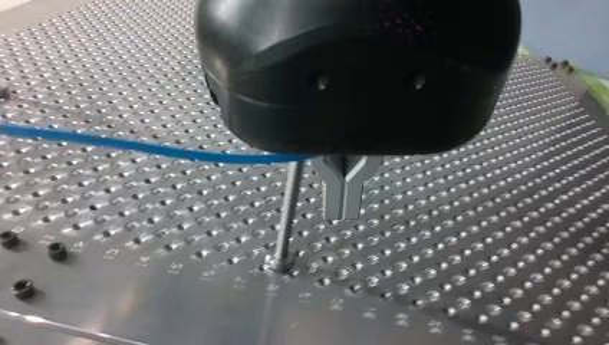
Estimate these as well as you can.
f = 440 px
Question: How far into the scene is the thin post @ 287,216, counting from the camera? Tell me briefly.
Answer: 260 millimetres.

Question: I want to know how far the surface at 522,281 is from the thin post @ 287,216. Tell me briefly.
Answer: Approximately 176 millimetres.

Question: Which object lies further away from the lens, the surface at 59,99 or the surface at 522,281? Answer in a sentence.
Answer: The more distant is the surface at 59,99.

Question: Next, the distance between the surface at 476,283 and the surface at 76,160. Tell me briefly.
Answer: Roughly 304 millimetres.

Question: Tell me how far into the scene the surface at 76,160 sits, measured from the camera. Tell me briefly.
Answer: Close to 332 millimetres.

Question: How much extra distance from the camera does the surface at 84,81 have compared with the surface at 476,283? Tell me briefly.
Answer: By about 136 millimetres.

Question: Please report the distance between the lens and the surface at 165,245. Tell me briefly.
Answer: Roughly 279 millimetres from the viewpoint.

